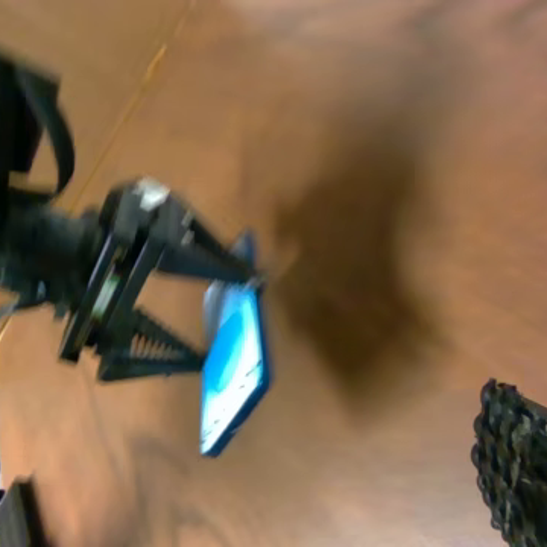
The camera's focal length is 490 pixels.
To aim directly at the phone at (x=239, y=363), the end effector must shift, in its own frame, down.
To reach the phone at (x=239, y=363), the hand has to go right.
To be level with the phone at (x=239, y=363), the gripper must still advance 155 mm.
